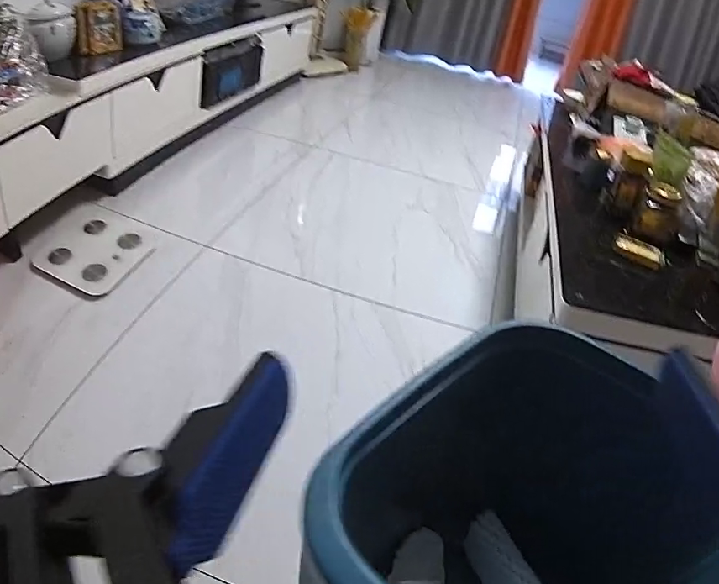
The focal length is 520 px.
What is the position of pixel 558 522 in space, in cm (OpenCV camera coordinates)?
(11.6, 15.0, 28.6)

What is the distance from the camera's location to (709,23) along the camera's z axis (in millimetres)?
2548

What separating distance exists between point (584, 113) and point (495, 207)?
50.9 cm

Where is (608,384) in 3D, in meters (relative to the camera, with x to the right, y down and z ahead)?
(0.124, 0.051, 0.239)

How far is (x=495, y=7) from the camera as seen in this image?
3.028 metres

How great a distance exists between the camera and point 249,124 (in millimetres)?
2080

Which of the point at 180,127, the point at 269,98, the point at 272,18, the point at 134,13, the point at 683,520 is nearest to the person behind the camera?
the point at 683,520

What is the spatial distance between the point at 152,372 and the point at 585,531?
0.918 m

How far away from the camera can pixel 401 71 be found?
311.2 centimetres

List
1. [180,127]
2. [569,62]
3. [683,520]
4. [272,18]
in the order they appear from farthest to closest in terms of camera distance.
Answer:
[569,62] > [272,18] > [180,127] > [683,520]

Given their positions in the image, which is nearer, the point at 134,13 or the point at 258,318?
the point at 258,318

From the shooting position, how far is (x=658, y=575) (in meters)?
0.228

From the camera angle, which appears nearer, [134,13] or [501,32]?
[134,13]

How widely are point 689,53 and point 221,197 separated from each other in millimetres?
3185

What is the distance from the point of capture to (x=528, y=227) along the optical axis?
49.83 inches

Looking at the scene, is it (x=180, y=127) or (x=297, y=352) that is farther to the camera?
(x=180, y=127)

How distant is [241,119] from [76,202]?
0.926m

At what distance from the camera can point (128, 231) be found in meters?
1.351

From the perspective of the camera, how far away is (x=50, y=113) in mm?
1114

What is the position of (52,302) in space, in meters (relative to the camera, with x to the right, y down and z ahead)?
(-0.745, 0.054, 1.083)

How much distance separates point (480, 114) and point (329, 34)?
1.114 meters

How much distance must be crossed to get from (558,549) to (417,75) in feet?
10.556

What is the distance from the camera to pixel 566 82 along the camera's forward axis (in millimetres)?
3178
